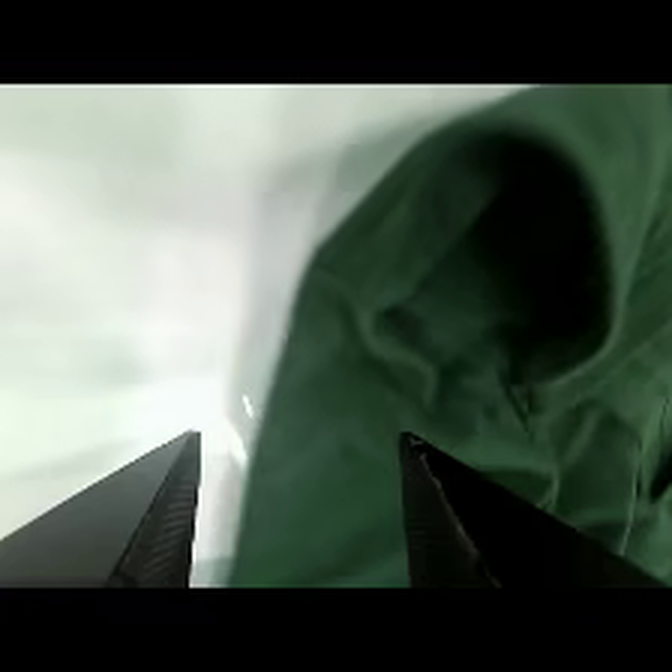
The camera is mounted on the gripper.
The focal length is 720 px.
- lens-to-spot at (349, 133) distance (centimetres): 18
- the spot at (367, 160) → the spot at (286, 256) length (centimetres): 3
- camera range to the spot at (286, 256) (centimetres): 18
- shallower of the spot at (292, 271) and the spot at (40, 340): spot at (40, 340)
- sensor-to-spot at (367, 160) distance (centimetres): 18
